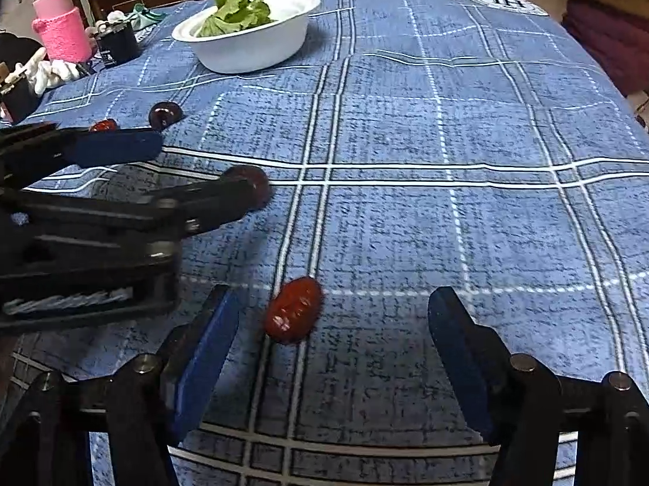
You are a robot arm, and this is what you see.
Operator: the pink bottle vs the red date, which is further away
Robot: the pink bottle
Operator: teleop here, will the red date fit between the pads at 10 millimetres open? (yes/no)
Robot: no
